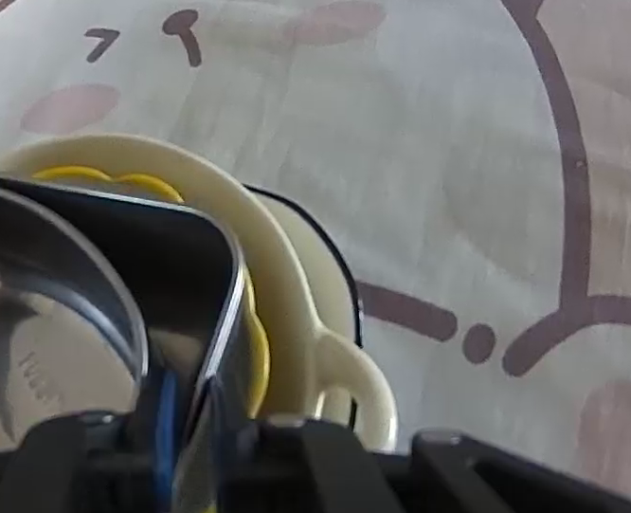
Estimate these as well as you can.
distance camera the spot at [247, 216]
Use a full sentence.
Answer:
Judging by eye, the spot at [247, 216] is 22.4cm from the camera.
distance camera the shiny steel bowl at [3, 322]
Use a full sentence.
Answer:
Judging by eye, the shiny steel bowl at [3, 322] is 18.5cm from the camera.
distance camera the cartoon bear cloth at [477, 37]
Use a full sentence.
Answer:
Judging by eye, the cartoon bear cloth at [477, 37] is 32.5cm from the camera.
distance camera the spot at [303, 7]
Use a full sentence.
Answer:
Judging by eye, the spot at [303, 7] is 34.8cm from the camera.
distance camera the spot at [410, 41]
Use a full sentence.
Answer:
Judging by eye, the spot at [410, 41] is 32.9cm from the camera.
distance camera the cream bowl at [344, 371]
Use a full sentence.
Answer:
Judging by eye, the cream bowl at [344, 371] is 19.7cm from the camera.
